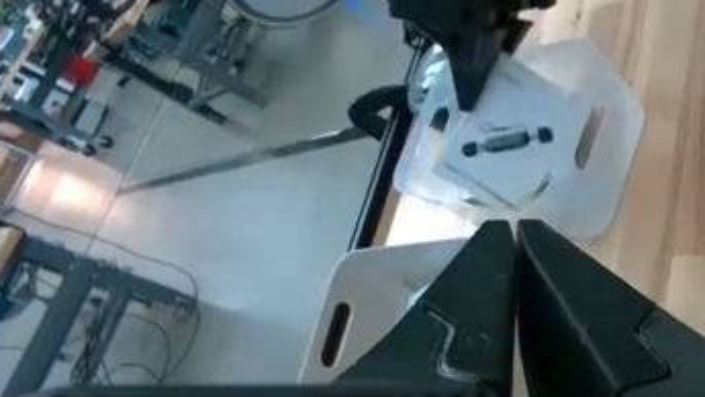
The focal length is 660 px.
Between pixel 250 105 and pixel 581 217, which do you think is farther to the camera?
pixel 250 105

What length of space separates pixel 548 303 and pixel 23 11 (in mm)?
4517

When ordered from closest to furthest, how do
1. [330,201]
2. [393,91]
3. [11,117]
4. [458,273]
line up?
[458,273] → [393,91] → [330,201] → [11,117]

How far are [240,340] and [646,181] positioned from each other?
263.2cm

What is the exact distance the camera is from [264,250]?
123.59 inches

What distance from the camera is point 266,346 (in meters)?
2.754

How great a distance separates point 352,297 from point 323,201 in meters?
2.320

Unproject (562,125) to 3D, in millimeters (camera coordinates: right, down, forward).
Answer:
(163, -56, 492)

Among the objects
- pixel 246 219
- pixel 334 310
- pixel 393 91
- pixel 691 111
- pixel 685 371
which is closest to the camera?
pixel 685 371

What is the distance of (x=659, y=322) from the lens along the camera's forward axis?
0.221 ft

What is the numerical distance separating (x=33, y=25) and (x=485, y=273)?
172.01 inches

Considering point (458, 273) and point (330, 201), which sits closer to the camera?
point (458, 273)

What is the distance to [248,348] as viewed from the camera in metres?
2.860

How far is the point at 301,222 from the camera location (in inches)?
117.59

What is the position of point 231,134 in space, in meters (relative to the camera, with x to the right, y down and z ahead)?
(-0.707, -0.397, 4.157)

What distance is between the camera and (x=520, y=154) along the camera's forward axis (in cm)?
50.9

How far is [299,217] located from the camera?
3.023 metres

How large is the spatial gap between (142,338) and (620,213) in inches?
126.62

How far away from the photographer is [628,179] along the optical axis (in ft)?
1.603

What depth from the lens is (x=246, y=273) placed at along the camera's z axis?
3188 millimetres

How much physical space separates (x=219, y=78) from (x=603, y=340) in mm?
4067

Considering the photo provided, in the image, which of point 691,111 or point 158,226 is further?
point 158,226

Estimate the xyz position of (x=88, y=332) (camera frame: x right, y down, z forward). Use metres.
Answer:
(-1.208, 0.615, 3.402)
